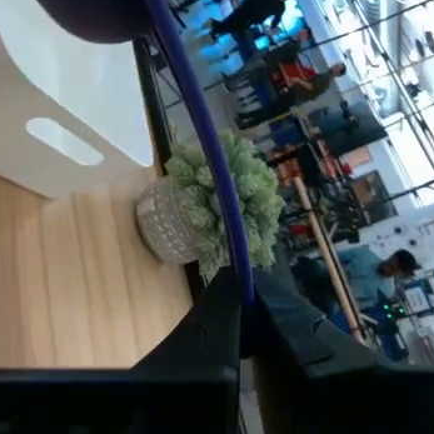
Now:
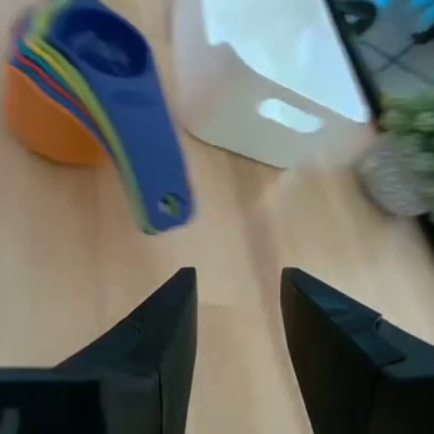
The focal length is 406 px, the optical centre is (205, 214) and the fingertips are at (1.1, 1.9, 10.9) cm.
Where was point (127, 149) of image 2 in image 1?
out of view
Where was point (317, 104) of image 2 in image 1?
[99, 137]
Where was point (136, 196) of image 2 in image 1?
out of view
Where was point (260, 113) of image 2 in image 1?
[30, 131]
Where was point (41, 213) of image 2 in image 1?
out of view
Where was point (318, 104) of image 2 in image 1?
[101, 137]
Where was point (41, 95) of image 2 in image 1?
out of view
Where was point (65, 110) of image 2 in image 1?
out of view
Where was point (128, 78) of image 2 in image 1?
out of view
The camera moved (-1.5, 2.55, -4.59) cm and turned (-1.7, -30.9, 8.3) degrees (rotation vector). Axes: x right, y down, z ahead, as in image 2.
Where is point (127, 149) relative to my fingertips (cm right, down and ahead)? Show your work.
Same point in image 1: out of view, so can't triangulate
Depth by eye ≈ 19.8 cm
Right of the camera = (x - centre x) · depth / focal length = (127 - 205) · 19.8 / 406 = -3.8 cm
Down from the camera = (y - centre y) · depth / focal length = (149 - 214) · 19.8 / 406 = -3.2 cm
Offset = (right, down, depth) - fingertips = (-3.8, -3.2, 19.8) - (1.1, 1.9, 10.9) = (-4.9, -5.1, 8.9) cm
Is that point where the fingertips would close? no
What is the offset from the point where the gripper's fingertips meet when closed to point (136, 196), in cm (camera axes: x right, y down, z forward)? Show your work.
Same point in image 1: out of view, so can't triangulate
Depth by eye ≈ 20.0 cm
Right of the camera = (x - centre x) · depth / focal length = (136 - 205) · 20.0 / 406 = -3.4 cm
Down from the camera = (y - centre y) · depth / focal length = (196 - 214) · 20.0 / 406 = -0.9 cm
Offset = (right, down, depth) - fingertips = (-3.4, -0.9, 20.0) - (1.1, 1.9, 10.9) = (-4.5, -2.8, 9.1) cm
Is that point where the fingertips would close? no
